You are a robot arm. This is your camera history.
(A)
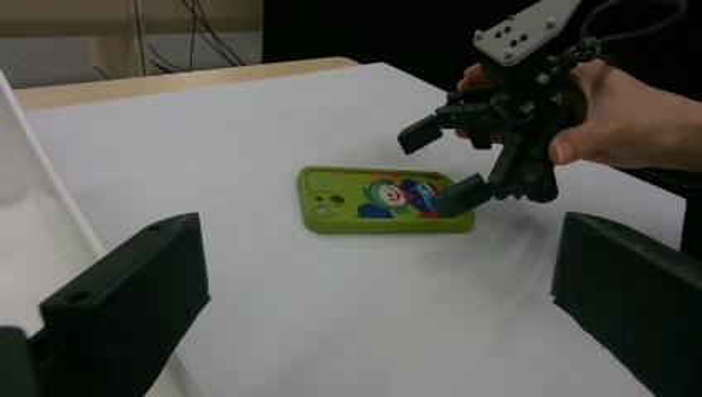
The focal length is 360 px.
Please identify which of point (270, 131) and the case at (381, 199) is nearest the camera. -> The case at (381, 199).
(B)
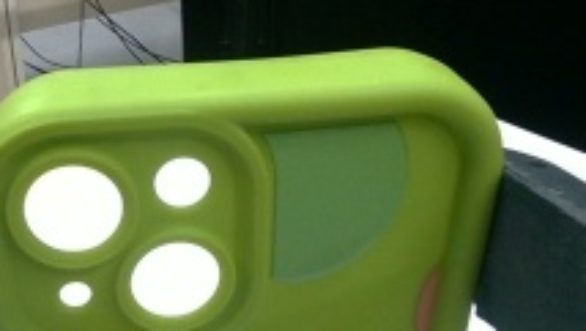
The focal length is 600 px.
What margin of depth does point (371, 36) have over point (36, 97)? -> About 1301 millimetres.
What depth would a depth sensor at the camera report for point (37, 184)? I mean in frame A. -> About 215 millimetres.
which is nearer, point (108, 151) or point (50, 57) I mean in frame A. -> Point (108, 151).
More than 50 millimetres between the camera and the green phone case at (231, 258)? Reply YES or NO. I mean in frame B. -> YES.
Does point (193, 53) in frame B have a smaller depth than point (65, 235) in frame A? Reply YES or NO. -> NO.
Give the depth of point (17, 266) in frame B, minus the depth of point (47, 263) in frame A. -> -128 millimetres.
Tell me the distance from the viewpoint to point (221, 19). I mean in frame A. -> About 1666 millimetres.
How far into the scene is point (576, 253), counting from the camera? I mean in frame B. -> About 80 millimetres.
